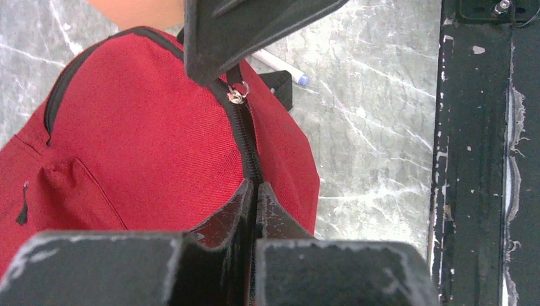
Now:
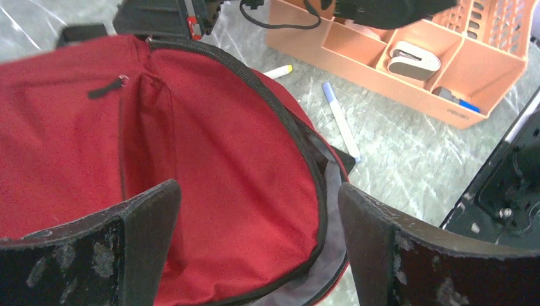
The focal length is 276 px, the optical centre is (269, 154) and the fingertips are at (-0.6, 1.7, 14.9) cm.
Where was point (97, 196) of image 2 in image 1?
out of view
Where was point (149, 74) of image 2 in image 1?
[48, 163]
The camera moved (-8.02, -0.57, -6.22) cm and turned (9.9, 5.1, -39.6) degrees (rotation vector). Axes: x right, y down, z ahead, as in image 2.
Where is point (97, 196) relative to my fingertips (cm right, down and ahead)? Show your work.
Same point in image 1: out of view, so can't triangulate
Depth by eye: about 26.8 cm
Right of the camera: about -16.9 cm
Down from the camera: about 4.1 cm
From the fingertips = (right, down, depth) - fingertips = (-16.9, 4.1, 26.8) - (-0.6, 1.7, 14.9) = (-16.3, 2.4, 11.9) cm
Between the fingers? no
